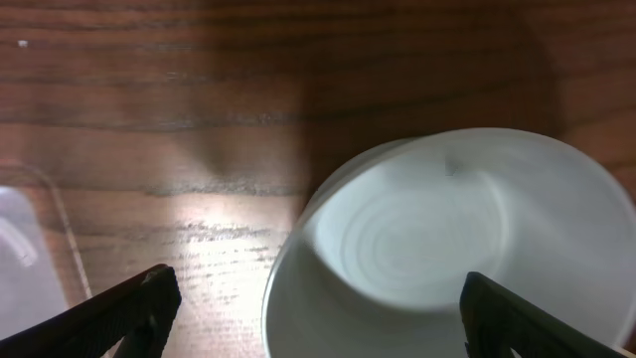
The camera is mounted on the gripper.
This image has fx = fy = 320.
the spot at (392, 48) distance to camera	11.9 cm
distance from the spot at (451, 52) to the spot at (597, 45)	5.8 cm
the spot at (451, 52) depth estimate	12.1 cm
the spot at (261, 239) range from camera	13.9 cm
